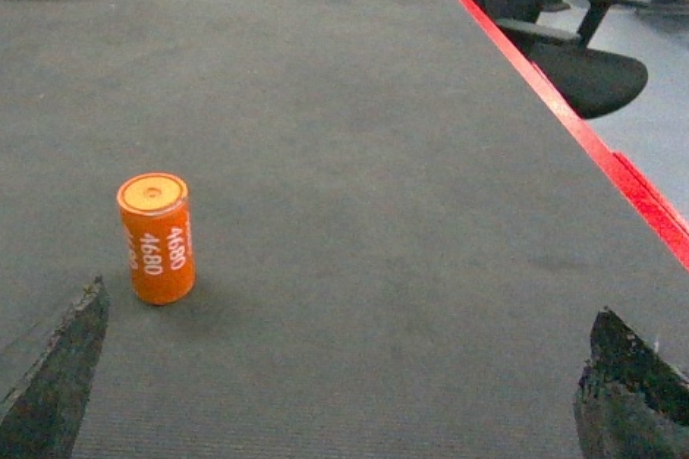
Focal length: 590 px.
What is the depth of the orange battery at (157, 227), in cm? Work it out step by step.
True span ≈ 9.0 cm
Endpoints: (148, 174), (172, 302)
Span in the image = √((172 - 148)² + (302 - 174)²) = 130 px
Depth = focal length × true span / span in the image = 590 × 9.0 / 130 = 40.8 cm
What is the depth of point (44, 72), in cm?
78.5
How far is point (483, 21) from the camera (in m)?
1.037
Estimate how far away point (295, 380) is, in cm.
36.0
